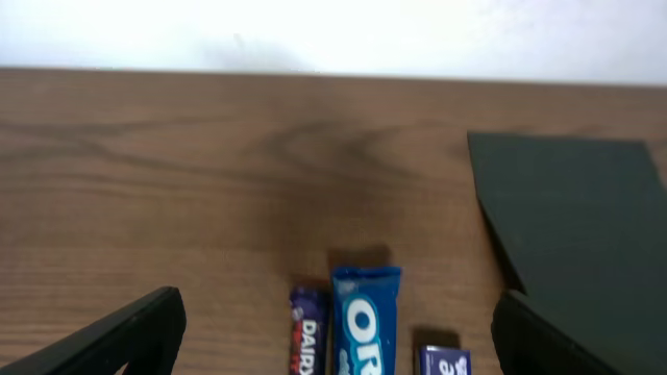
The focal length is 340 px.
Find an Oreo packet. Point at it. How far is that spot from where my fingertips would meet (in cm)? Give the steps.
Where the fingertips would meet: at (332, 307), depth ≈ 9.5 cm
Oreo packet: at (365, 285), depth ≈ 25.6 cm
Forward = object depth - fingertip depth = 25.6 - 9.5 = 16.1 cm
Right of the fingertips ≈ 2.3 cm
Down from the fingertips ≈ 4.1 cm
Distance = sqrt(forward^2 + right^2 + down^2) = sqrt(16.1^2 + 2.3^2 + 4.1^2) = 16.8 cm
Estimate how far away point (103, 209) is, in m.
0.310
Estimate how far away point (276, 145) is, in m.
0.351
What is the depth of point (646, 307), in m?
0.294
